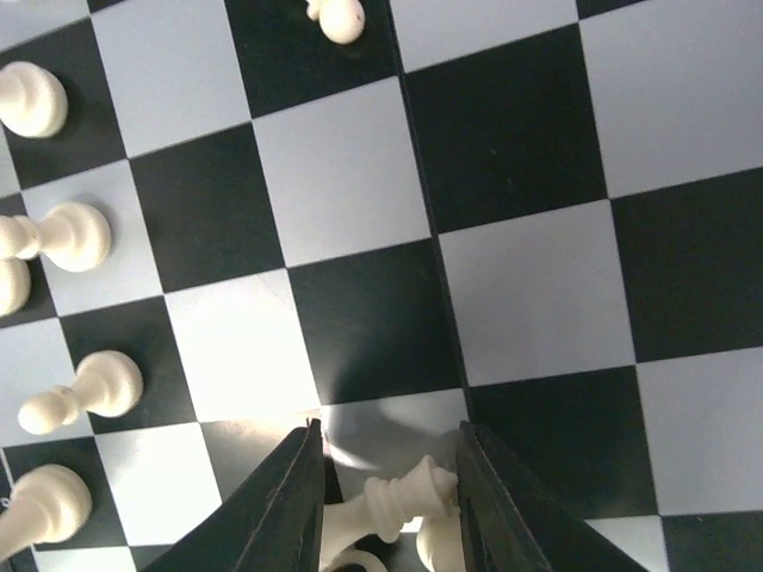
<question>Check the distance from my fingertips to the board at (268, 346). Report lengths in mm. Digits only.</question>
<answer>34</answer>
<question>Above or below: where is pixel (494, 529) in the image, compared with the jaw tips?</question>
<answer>below</answer>
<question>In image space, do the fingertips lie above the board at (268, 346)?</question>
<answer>no</answer>
